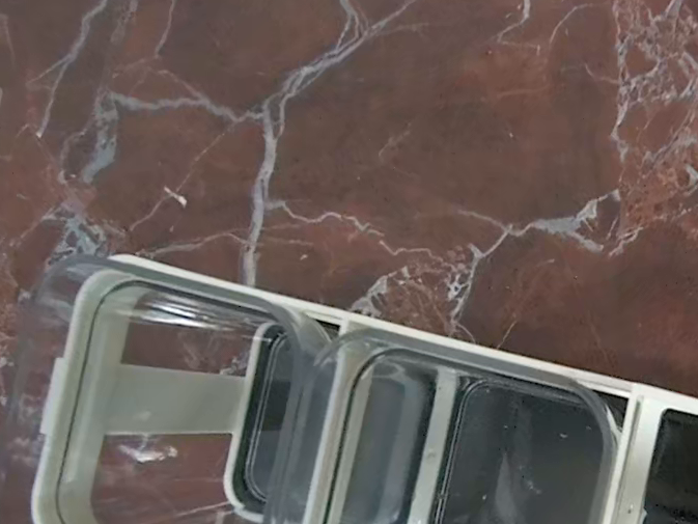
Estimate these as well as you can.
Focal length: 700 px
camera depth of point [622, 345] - 25.0 centimeters.
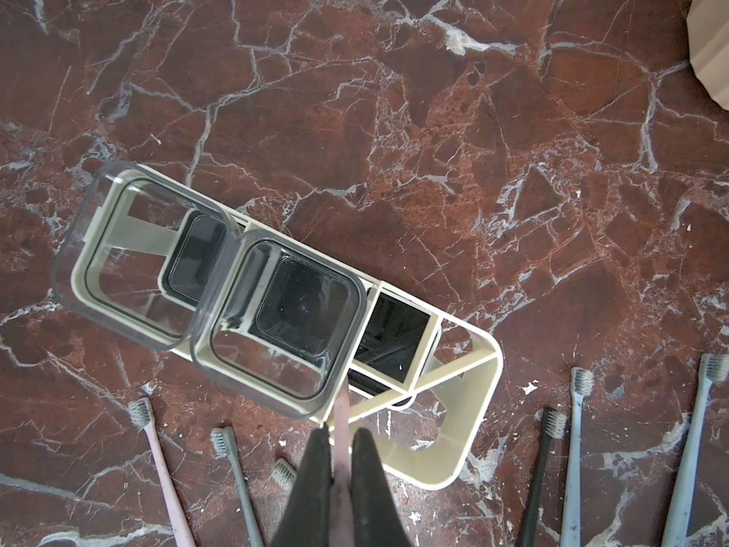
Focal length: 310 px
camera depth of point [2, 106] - 24.6 centimeters.
